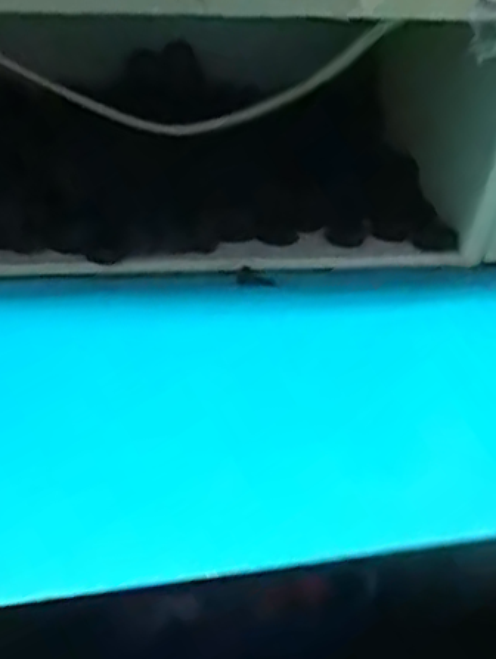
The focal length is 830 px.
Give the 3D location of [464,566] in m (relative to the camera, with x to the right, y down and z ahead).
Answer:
(0.275, 0.307, 1.050)

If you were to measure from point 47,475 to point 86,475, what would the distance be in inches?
1.33

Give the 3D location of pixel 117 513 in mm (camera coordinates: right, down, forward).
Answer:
(-119, 167, 726)

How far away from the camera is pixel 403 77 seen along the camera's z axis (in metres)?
0.841

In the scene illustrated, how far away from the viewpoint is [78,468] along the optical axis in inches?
28.21

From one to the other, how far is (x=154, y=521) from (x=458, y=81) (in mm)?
512

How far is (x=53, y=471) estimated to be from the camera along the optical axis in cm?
70.7

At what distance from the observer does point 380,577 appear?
1058 mm

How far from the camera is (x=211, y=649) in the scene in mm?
1044

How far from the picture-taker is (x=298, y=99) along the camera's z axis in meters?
0.812

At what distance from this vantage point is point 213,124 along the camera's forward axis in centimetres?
82.1

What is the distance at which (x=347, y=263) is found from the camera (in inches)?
30.14

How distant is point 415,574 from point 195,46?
69.0 centimetres

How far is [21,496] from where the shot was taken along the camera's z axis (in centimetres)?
68.4

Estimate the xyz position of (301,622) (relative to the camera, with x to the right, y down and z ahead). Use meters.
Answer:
(0.070, 0.388, 1.059)
